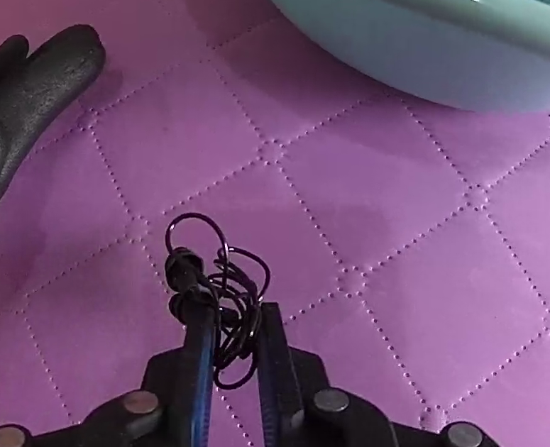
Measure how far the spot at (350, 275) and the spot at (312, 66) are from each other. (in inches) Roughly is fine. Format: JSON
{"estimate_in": 4}
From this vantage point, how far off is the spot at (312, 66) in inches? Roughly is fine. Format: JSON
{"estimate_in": 7}
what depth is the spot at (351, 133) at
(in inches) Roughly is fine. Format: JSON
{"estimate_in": 7}
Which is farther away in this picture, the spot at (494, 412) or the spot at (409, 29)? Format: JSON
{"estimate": "spot at (494, 412)"}
